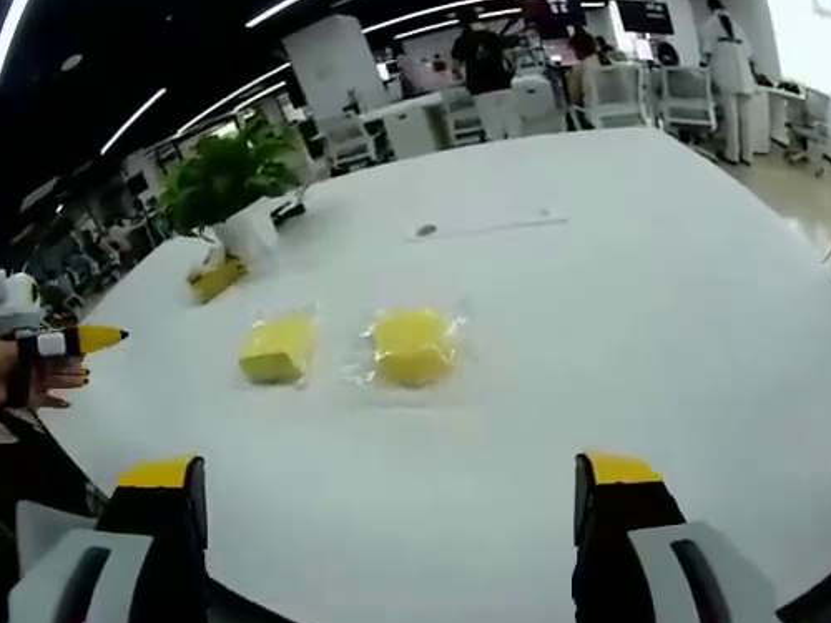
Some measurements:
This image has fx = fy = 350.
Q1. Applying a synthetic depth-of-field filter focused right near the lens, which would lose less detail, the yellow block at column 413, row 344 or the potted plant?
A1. The yellow block.

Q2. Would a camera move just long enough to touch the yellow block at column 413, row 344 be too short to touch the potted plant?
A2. Yes.

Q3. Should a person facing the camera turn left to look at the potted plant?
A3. No.

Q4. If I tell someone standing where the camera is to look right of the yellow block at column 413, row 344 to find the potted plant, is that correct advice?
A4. No.

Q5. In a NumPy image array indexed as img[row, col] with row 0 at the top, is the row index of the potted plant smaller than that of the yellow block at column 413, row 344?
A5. Yes.

